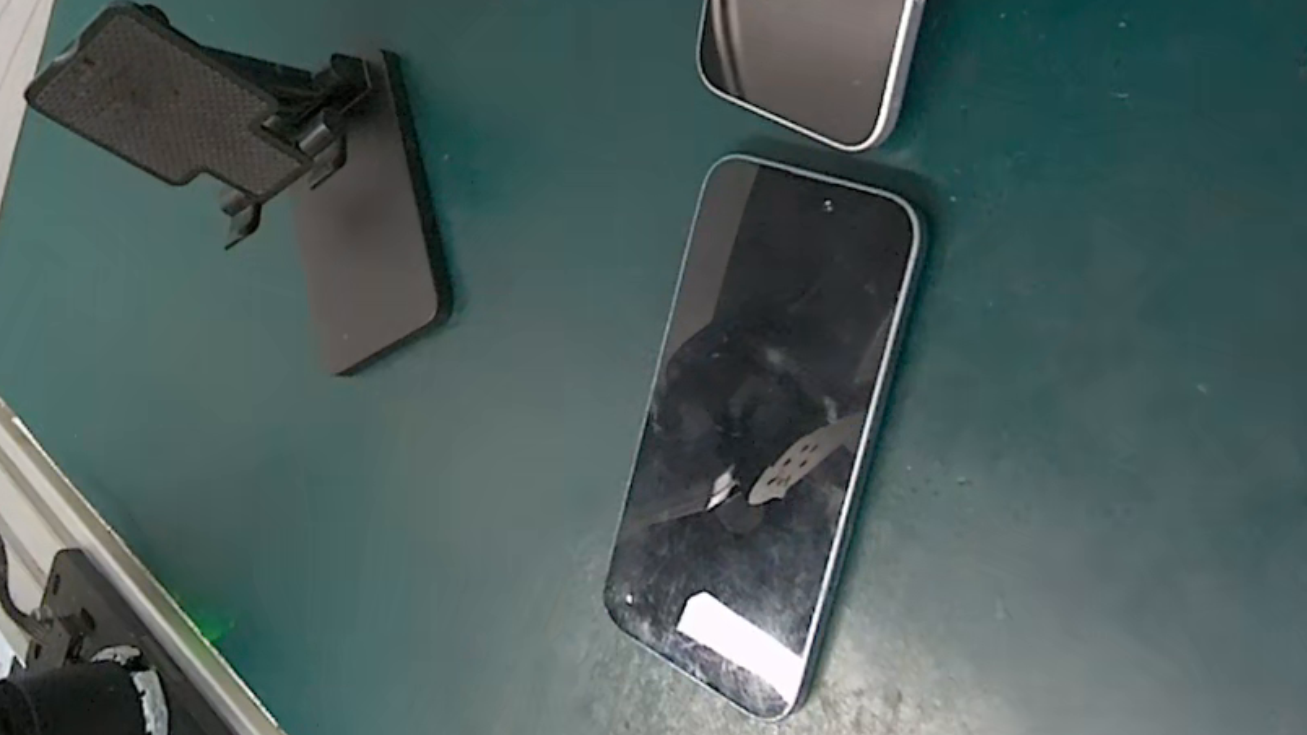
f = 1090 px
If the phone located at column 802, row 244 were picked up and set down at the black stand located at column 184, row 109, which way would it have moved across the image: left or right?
left

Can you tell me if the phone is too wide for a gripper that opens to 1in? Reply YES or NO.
YES

